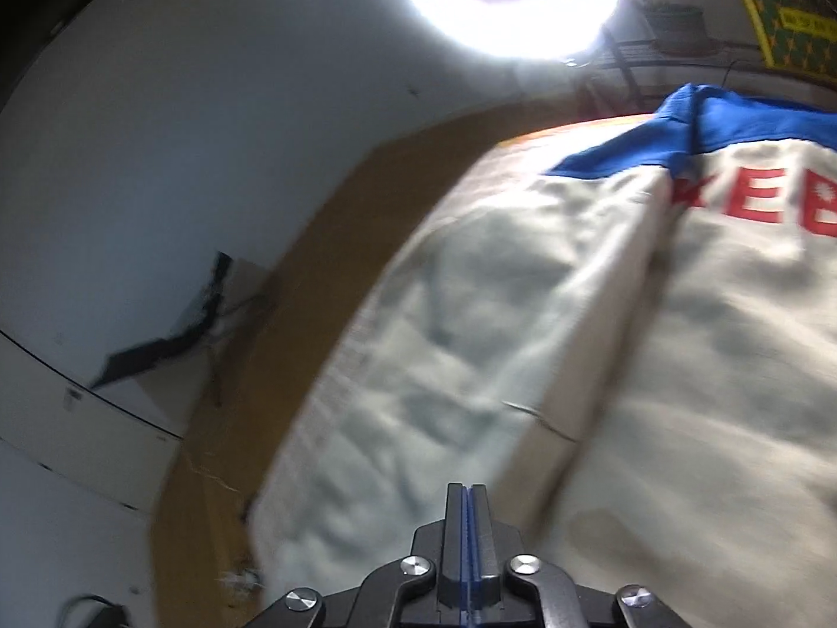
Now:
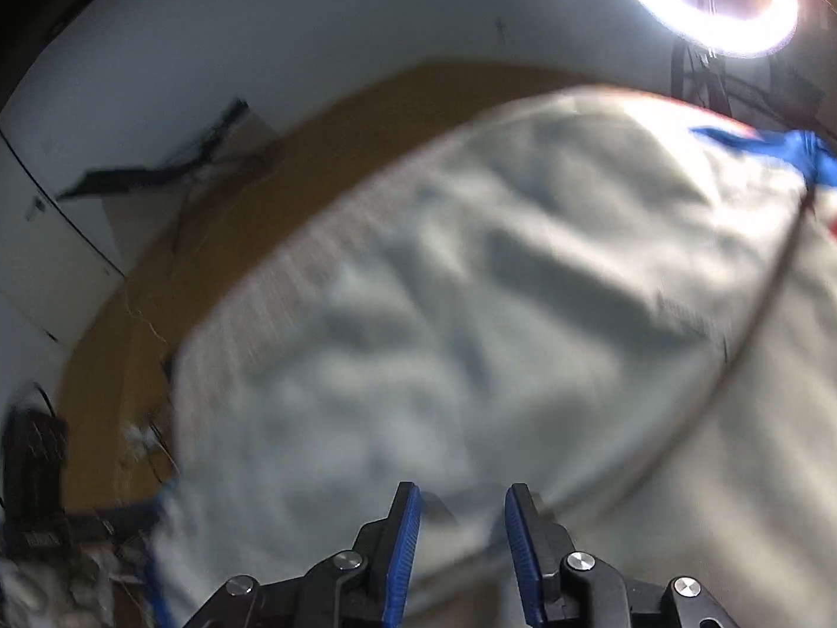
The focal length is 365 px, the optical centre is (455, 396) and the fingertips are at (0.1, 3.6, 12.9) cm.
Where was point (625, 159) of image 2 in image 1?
[488, 255]
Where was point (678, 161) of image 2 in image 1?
[532, 230]
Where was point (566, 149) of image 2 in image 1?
[443, 272]
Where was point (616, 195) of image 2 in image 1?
[488, 303]
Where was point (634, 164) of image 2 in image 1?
[495, 256]
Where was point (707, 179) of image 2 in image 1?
[562, 235]
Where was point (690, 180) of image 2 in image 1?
[544, 248]
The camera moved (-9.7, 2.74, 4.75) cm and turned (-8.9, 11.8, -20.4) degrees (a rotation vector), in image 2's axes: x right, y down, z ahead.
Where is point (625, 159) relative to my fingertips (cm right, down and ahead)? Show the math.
In image 1: (488, 255)
Lens distortion: too large to triangulate
Depth ≈ 18.6 cm
Right of the camera ≈ 11.4 cm
Down from the camera ≈ -15.8 cm
From the fingertips = (right, down, depth) - fingertips = (11.4, -15.8, 18.6) - (0.1, 3.6, 12.9) = (11.3, -19.4, 5.7) cm
Is that point where the fingertips would close? no
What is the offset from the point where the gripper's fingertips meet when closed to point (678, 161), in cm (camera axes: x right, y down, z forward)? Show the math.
In image 1: (532, 230)
Lens distortion: too large to triangulate
Depth ≈ 17.5 cm
Right of the camera ≈ 15.2 cm
Down from the camera ≈ -16.0 cm
From the fingertips = (right, down, depth) - fingertips = (15.2, -16.0, 17.5) - (0.1, 3.6, 12.9) = (15.1, -19.6, 4.6) cm
Is that point where the fingertips would close? no
